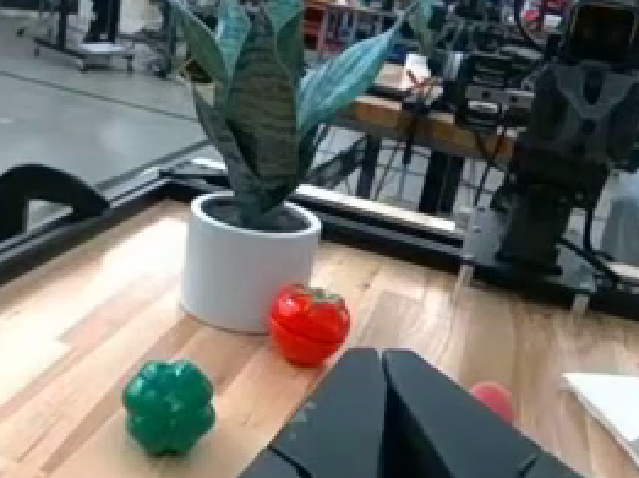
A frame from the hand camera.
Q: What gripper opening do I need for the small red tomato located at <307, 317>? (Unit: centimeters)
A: 5.3
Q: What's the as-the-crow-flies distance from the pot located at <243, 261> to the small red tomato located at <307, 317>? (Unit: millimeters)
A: 64
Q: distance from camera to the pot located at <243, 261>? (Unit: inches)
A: 21.4
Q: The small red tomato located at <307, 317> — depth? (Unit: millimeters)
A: 516
